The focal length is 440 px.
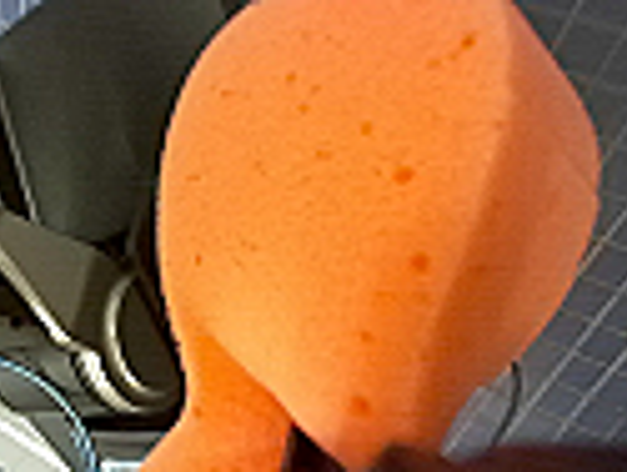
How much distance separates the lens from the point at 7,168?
43.0 centimetres

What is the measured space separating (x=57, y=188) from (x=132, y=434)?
266 millimetres

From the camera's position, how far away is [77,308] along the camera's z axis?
29.8 cm

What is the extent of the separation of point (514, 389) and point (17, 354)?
66.1 cm

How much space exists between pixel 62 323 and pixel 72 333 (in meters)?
0.010

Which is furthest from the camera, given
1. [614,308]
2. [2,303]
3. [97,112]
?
[614,308]

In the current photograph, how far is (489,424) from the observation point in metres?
0.723

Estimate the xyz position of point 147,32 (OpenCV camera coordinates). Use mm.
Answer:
(-131, -161, 333)

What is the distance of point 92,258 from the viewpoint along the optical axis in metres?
0.317

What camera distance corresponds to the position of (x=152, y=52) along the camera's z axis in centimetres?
33.7

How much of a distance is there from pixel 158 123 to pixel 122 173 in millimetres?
70

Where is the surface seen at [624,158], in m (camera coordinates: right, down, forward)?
(0.345, -0.087, 0.535)

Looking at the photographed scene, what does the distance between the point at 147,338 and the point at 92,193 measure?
0.173 m

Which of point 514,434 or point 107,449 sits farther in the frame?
point 514,434

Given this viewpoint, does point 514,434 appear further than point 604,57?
Yes

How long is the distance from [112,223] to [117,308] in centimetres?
12.3

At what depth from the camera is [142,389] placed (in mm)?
323

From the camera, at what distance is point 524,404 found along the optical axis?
2.288 feet

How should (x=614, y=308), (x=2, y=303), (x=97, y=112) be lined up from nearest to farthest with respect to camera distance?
1. (x=2, y=303)
2. (x=97, y=112)
3. (x=614, y=308)

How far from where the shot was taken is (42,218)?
0.439 meters

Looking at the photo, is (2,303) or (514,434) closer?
(2,303)

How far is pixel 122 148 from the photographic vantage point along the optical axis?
389 mm

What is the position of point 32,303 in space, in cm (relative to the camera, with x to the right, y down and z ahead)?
(-19.1, 4.6, 27.7)
